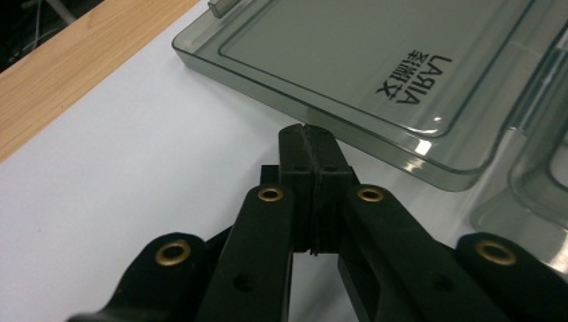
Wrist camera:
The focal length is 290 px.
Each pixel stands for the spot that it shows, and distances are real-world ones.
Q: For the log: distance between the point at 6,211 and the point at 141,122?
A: About 2.6 inches.
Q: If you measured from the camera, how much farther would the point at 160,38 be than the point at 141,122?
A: About 1.0 inches.
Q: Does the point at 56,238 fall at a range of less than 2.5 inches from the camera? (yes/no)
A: No.
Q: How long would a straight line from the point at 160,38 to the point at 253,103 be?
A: About 2.9 inches.
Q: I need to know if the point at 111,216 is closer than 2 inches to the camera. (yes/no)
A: No.
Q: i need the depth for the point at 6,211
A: About 4.8 inches.
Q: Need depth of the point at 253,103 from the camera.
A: About 5.1 inches.
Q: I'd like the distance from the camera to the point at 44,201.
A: About 4.8 inches.
